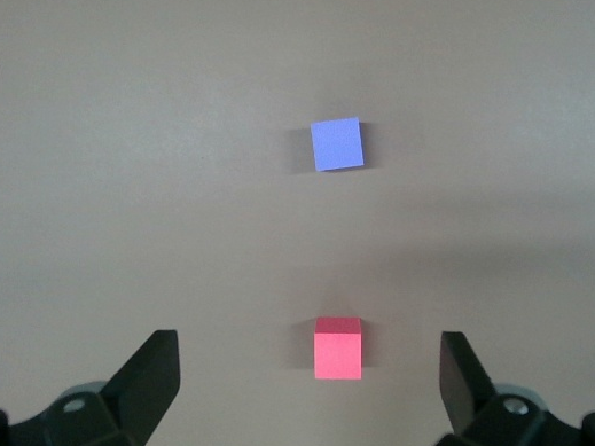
the purple block located at (x=337, y=138) less than 0.2 m from the end effector fingertips -> Nope.
To grab the pinkish-red block located at (x=337, y=339), do I steer left or right? -> right
Along the approach axis only, how far from the fingertips to the pinkish-red block located at (x=337, y=339)? [metres] Just the number. -> 0.399
